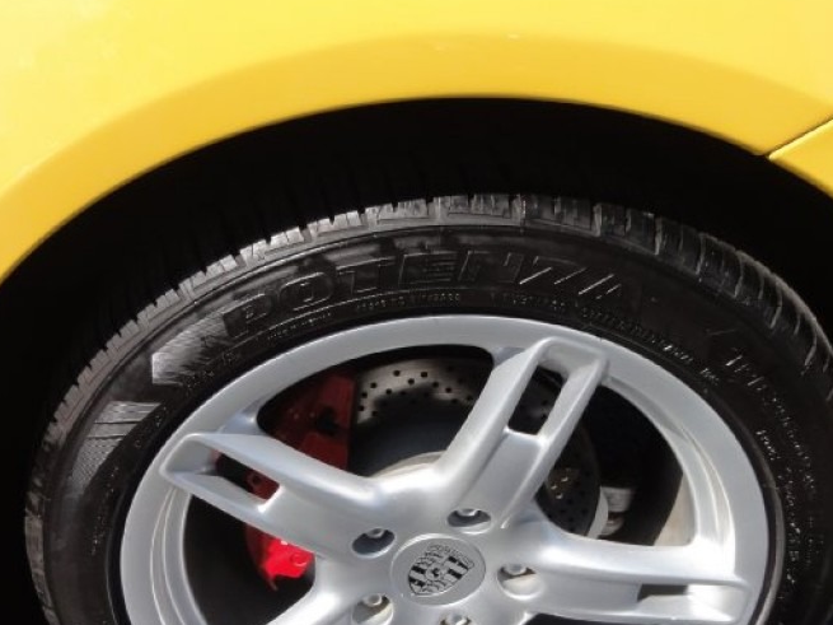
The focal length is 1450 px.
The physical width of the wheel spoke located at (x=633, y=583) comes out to 6.2cm.
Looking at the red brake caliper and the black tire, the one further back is the red brake caliper.
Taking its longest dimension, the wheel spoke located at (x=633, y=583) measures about 18.7cm.
